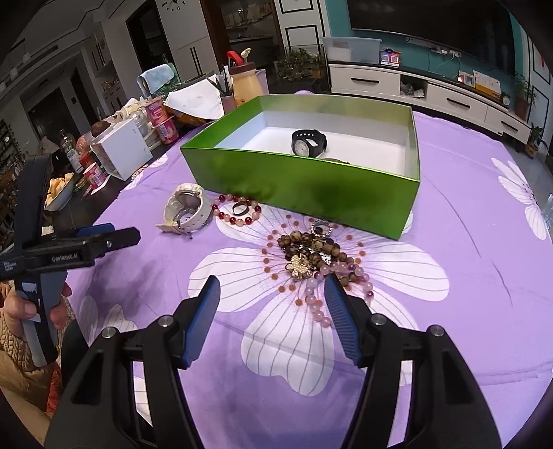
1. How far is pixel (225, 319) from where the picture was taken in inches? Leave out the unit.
6.6
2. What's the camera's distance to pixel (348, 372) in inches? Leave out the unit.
4.8
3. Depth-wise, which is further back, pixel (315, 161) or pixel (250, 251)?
pixel (250, 251)
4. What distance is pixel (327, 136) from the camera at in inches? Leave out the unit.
13.2
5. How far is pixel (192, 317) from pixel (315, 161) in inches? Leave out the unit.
5.8
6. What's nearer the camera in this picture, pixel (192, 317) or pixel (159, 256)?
pixel (192, 317)
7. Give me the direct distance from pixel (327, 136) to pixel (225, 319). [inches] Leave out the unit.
12.5
